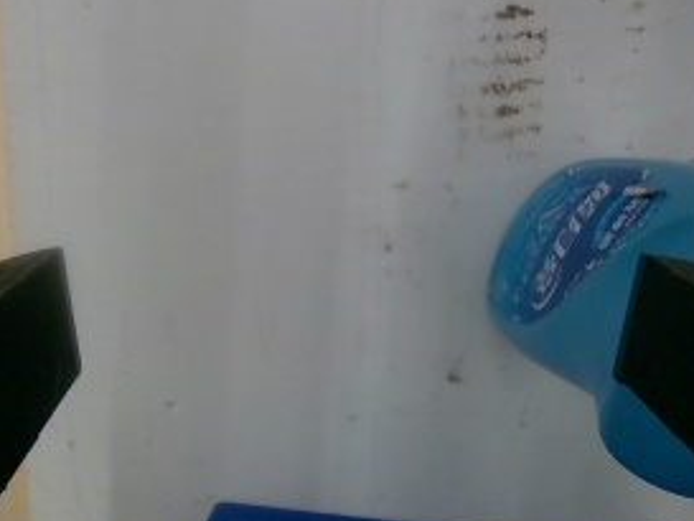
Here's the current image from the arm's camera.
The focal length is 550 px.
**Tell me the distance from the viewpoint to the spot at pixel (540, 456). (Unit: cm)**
About 30.0cm.

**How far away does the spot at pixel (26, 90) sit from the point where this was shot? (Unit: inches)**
About 11.0in.

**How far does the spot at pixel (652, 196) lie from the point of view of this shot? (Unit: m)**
About 0.167m.

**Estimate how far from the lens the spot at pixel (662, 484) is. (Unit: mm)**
About 146mm.

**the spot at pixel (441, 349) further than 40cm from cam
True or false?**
False.

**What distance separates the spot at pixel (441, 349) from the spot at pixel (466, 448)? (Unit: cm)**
About 5.6cm.

